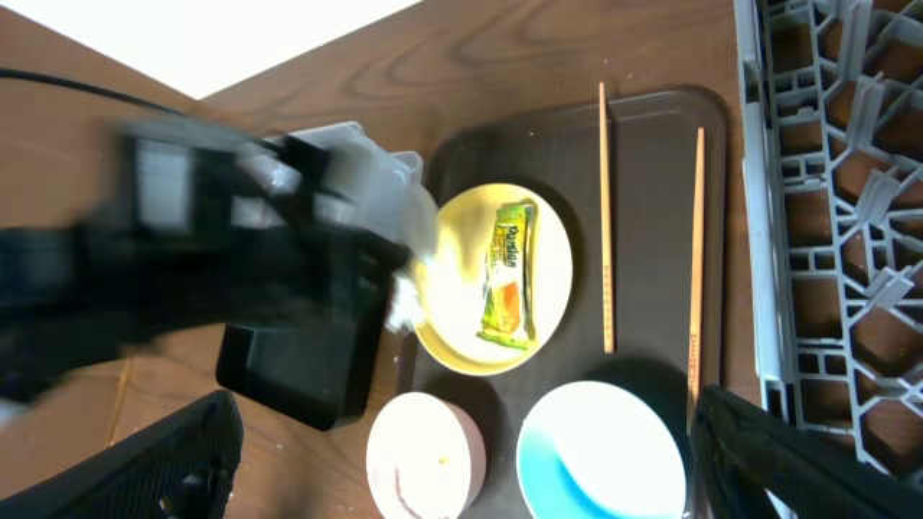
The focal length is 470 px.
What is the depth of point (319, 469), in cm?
54.7
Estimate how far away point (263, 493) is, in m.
0.60
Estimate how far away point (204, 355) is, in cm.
75.5
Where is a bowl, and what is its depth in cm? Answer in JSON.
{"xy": [600, 469], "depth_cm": 36.3}
